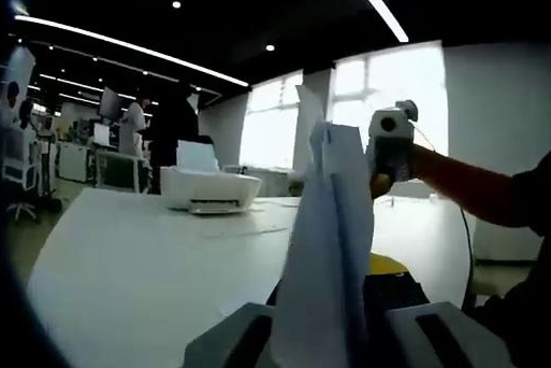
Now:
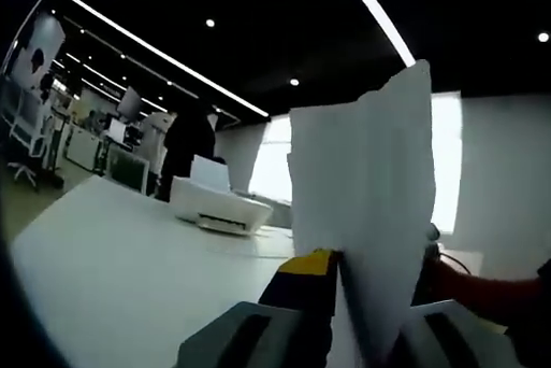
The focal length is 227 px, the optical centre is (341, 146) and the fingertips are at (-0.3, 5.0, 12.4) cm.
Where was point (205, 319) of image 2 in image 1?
[210, 312]
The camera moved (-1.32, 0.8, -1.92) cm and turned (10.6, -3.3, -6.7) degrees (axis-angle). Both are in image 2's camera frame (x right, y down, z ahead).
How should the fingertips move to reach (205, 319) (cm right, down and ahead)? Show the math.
Same point in image 1: (210, 312)
Lens distortion: too large to triangulate
Depth ≈ 19.0 cm
Right of the camera ≈ -17.7 cm
Down from the camera ≈ 22.5 cm
Offset = (right, down, depth) − fingertips = (-17.7, 22.5, 19.0) − (-0.3, 5.0, 12.4) = (-17.4, 17.5, 6.6) cm
Between the fingers? no
